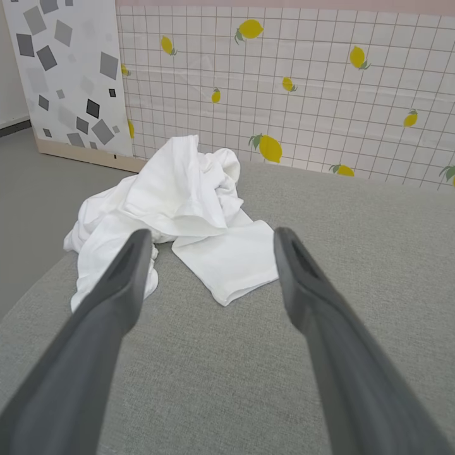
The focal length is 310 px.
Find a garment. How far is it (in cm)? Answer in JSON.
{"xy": [177, 201], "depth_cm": 35.0}
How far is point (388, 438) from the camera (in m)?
0.05
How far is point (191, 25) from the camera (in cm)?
95.5
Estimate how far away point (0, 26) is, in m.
1.53
